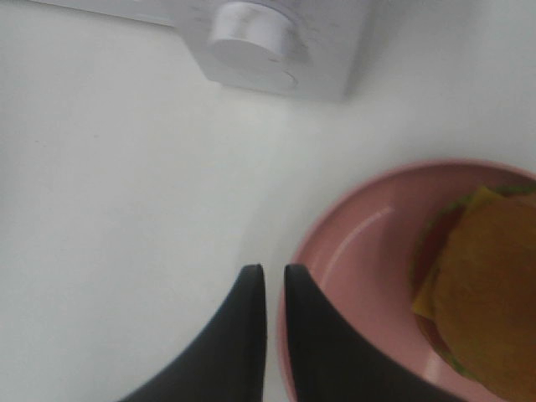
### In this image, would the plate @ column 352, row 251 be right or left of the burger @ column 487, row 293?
left

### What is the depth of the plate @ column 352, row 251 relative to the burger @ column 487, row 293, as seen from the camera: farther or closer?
farther

